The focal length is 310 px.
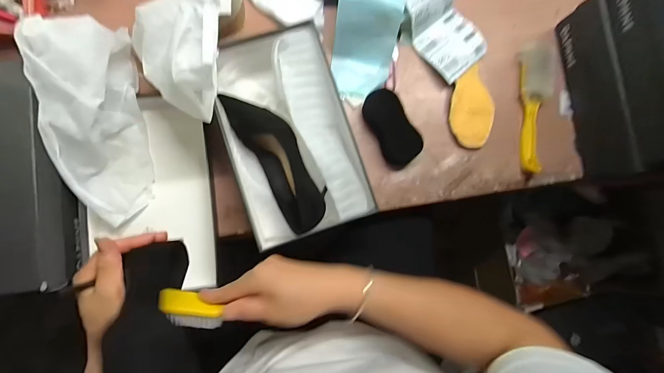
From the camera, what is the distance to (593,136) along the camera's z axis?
0.615 meters

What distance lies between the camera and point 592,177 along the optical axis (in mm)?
734

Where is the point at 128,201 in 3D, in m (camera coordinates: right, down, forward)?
(-0.304, 0.022, 0.466)

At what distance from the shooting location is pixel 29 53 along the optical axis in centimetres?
38.6

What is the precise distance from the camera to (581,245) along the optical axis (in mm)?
996

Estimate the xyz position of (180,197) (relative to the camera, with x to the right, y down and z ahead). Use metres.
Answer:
(-0.240, 0.017, 0.497)

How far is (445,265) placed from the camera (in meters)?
1.094

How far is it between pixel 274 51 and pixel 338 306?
361 mm

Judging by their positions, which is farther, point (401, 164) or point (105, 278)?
point (401, 164)

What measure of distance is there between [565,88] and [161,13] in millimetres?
659

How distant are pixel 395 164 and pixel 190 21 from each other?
35.6 cm

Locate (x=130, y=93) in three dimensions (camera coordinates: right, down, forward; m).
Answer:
(-0.299, -0.138, 0.464)

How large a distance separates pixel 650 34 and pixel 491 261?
0.621 meters

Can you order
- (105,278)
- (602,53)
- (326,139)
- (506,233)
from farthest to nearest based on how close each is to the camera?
(506,233) → (602,53) → (326,139) → (105,278)

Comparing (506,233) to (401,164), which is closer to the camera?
(401,164)

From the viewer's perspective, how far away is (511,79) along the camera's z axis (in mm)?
579

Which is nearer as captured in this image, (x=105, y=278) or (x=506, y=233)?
(x=105, y=278)

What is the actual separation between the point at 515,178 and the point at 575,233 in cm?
65.5

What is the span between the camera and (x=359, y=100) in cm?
53.3

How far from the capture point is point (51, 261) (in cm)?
40.3

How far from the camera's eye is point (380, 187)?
533 mm

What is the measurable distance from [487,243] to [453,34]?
634 millimetres

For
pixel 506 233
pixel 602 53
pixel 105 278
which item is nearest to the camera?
pixel 105 278
